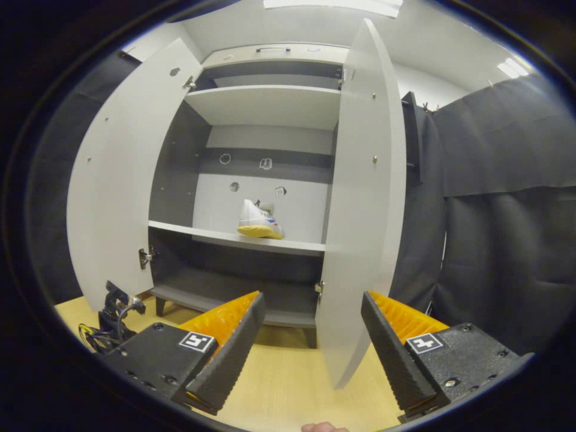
Quick sanity check: the surface at (193, 194) more than 130 centimeters out from the camera? Answer yes or no. -> No
depth check: the surface at (443, 327) vs the cabinet shelf located at (208, 236), which is farther -> cabinet shelf located at (208, 236)
Tell me the distance from the viewpoint to the surface at (449, 108). Report lengths in cm. Leave out the unit. -> 70.7
Checking: how far is the surface at (211, 143) from my camera right now (cm)? Leave out the unit. -> 69.6
Report the depth value at the surface at (424, 117). Report lengths in cm. Leave out the unit. -> 87.5
Next: depth of the surface at (459, 160) minus depth of the surface at (329, 354). Report lengths in cm. Leave out the unit. -> 48.6
